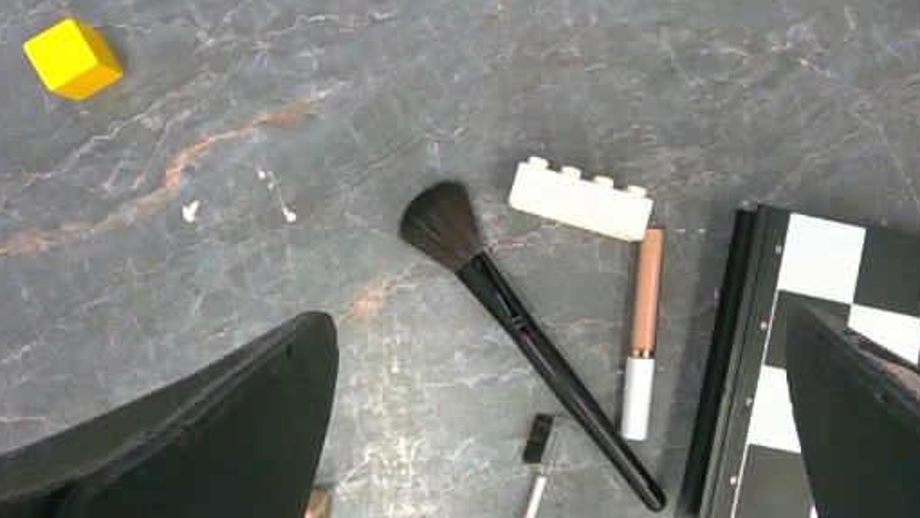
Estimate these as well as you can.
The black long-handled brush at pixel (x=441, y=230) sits 22.6 centimeters from the gripper's fingertips.
